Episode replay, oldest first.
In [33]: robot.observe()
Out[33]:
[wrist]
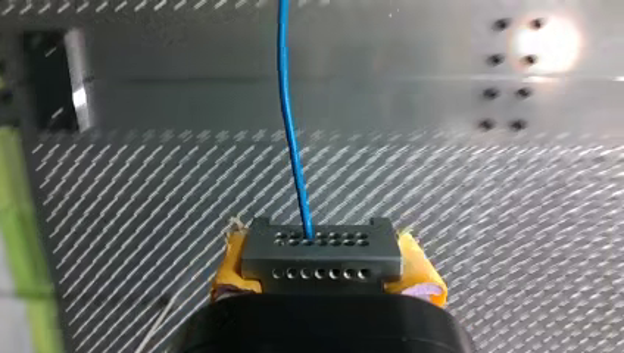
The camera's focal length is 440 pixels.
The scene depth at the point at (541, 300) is 50 centimeters.
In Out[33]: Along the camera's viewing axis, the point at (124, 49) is 44 centimeters out.
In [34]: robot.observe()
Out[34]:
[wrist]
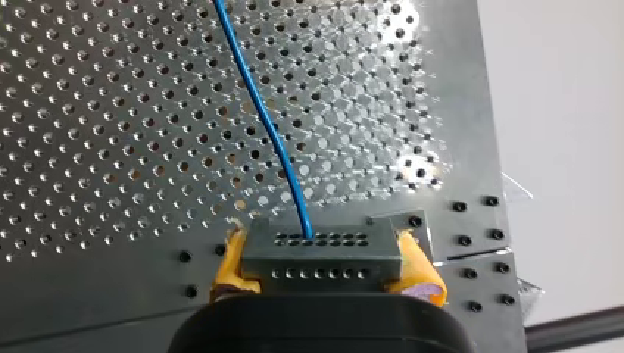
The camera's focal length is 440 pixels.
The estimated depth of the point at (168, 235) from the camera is 37 centimeters.
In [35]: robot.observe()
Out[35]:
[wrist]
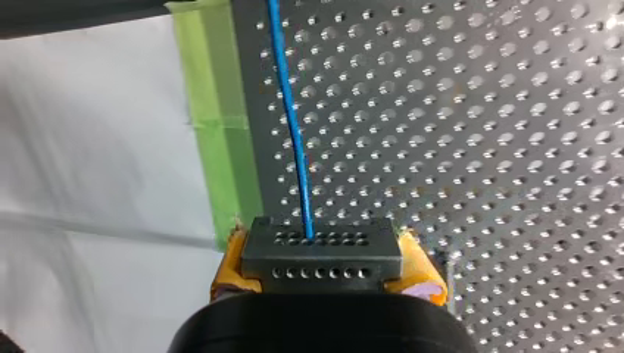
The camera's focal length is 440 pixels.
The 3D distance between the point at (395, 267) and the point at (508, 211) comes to 24 centimeters.
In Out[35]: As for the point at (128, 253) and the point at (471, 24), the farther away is the point at (128, 253).
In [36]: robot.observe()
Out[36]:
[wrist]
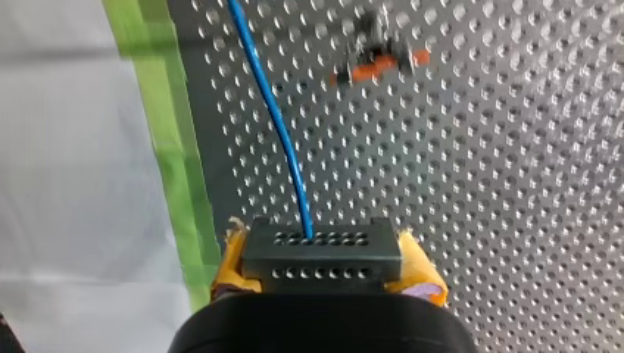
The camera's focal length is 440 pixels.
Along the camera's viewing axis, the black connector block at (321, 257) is 12 centimeters out.
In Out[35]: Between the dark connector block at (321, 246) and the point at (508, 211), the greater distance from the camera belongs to the point at (508, 211).
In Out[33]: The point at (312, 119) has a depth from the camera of 45 centimeters.
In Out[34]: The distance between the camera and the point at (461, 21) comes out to 38 centimeters.
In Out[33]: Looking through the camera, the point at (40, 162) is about 49 centimeters away.
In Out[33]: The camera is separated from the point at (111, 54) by 45 centimeters.
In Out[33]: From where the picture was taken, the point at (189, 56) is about 44 centimeters away.
